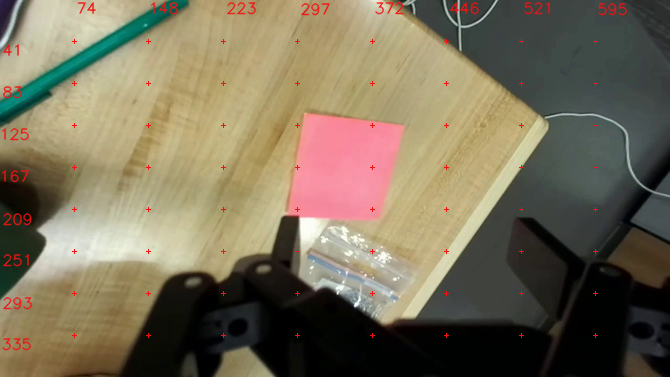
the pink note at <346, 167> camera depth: 28 cm.
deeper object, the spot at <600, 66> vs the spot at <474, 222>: The spot at <600, 66>.
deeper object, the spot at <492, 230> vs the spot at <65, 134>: The spot at <492, 230>.
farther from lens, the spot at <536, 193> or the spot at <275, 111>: The spot at <536, 193>.
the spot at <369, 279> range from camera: 33 cm.
